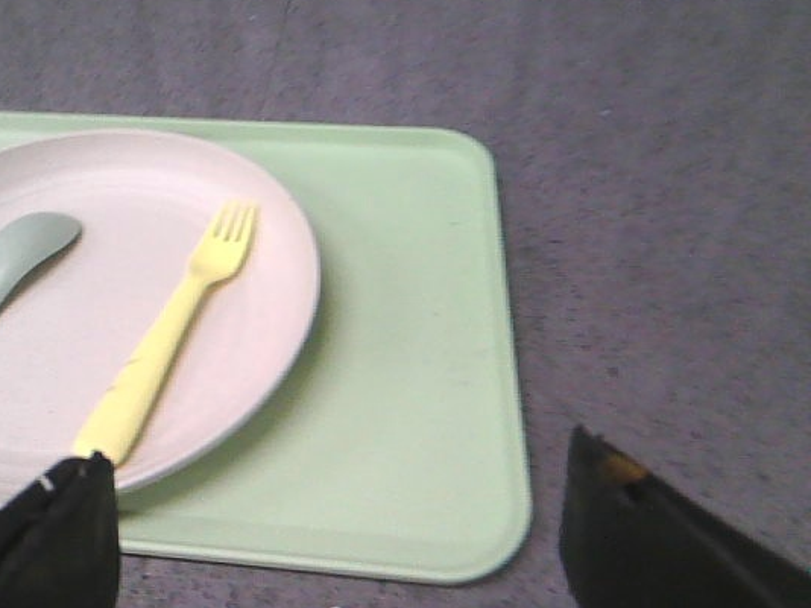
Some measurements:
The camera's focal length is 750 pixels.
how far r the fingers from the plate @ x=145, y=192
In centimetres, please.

32.8

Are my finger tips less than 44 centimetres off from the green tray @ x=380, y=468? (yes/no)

yes

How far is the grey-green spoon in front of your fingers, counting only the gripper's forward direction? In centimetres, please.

26.0

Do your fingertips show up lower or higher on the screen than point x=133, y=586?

higher

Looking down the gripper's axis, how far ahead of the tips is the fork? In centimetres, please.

17.4

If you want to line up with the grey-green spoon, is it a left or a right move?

left

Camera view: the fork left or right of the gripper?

left

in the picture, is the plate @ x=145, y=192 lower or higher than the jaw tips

higher

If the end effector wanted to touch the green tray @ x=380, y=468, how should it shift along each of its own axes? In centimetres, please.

right by 2.0, down by 9.8, forward by 16.0

